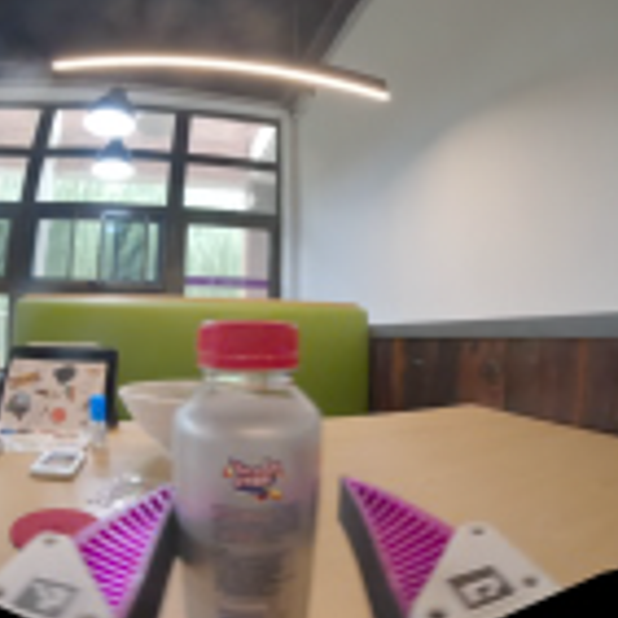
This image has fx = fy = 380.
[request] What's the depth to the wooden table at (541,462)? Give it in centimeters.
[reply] 43.6 cm.
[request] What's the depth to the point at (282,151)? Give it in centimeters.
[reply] 340.7 cm.
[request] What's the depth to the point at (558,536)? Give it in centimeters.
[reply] 22.8 cm.
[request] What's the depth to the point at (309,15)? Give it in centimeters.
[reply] 224.2 cm.
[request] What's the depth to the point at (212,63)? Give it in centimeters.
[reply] 104.0 cm.
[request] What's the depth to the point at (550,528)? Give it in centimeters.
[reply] 24.8 cm.
